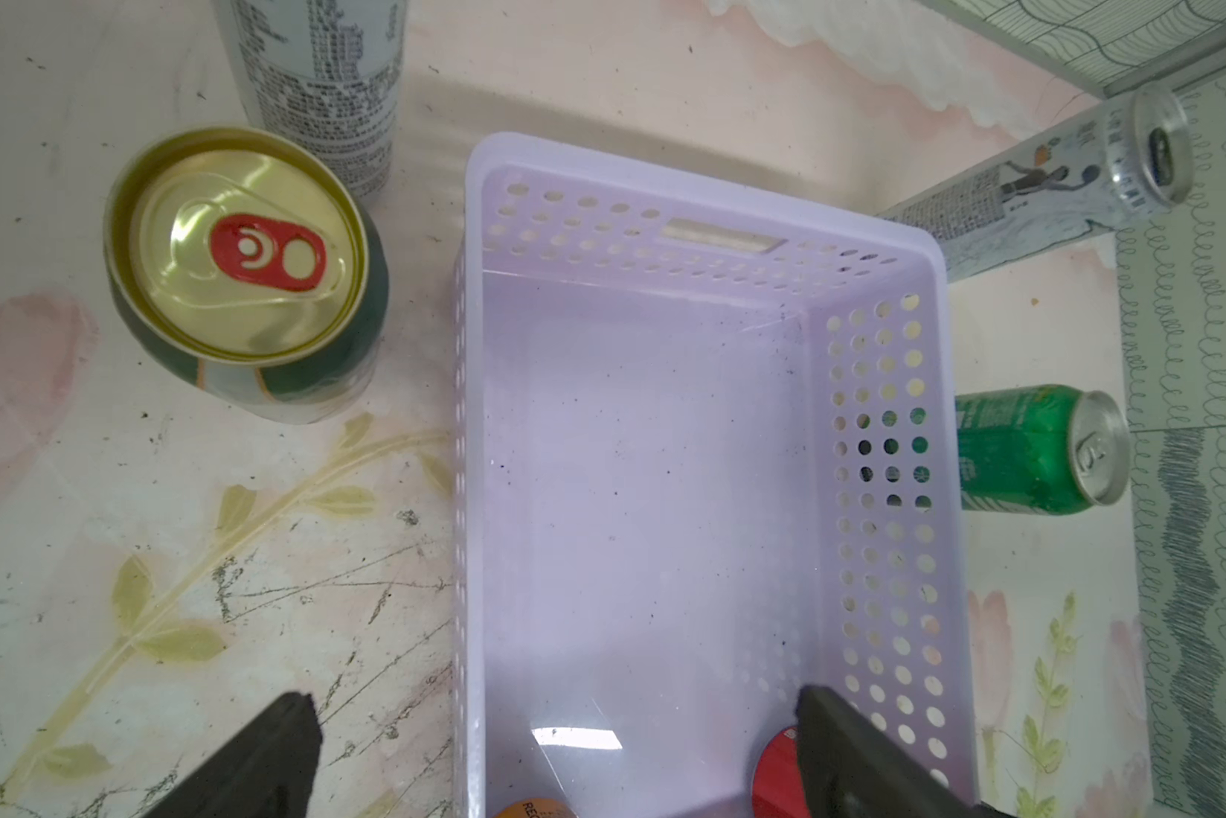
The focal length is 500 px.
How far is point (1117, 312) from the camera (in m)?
0.494
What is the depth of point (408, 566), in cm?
23.6
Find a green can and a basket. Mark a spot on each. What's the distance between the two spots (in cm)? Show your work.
Green can: at (1043, 441), depth ≈ 25.0 cm
Basket: at (710, 497), depth ≈ 29.9 cm
Offset across the image ≈ 15.5 cm
Depth offset = 29.9 − 25.0 = 4.9 cm
Total distance = √(offset across the image² + depth offset²) = √(15.5² + 4.9²) = 16.3 cm
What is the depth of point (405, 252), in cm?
24.5
